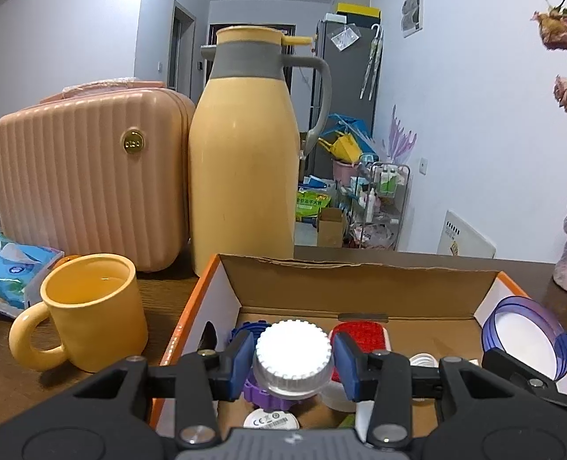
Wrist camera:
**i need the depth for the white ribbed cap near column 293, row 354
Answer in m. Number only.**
0.128

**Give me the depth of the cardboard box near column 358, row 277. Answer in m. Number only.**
0.330

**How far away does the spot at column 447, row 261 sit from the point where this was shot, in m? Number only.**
0.495

